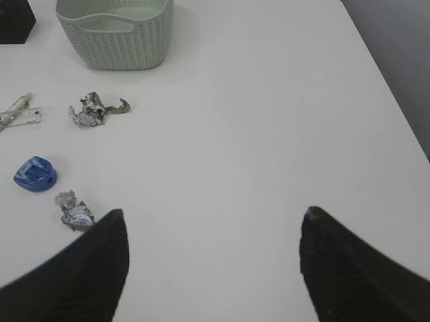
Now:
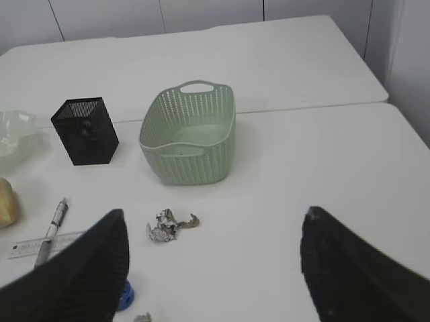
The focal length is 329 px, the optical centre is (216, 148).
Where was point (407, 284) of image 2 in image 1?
on the gripper
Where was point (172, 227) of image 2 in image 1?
[99, 111]
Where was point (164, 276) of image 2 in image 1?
[90, 158]
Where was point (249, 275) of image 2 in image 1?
[180, 157]
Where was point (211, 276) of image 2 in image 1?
[141, 158]
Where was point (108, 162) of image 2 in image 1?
[23, 42]
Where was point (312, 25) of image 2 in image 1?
out of view
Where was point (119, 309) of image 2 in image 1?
[41, 190]
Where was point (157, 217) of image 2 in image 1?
[82, 100]
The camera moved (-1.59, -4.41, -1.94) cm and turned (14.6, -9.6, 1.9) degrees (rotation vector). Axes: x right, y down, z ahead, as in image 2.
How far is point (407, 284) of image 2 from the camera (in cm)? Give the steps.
In image 1: it moves with the camera, so can't triangulate
Depth ≈ 7.1 cm
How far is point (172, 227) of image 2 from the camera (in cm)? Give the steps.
In image 1: (99, 111)
Lens distortion: small
Without the rotation = (99, 111) rotated by (-14.6, 9.6, -1.9) degrees = (158, 198)
Shift in y = 198 - 227 = -29 px
Pixels from centre = 198 - 148 = 50 px
Depth = (focal length · move down - pixels from centre · move ahead) / shift = (329 · (-4.41) - 50 · (-1.94)) / (-29) = (-1450.89 - (-97)) / (-29) = -1353.89 / (-29) = 46.7 cm
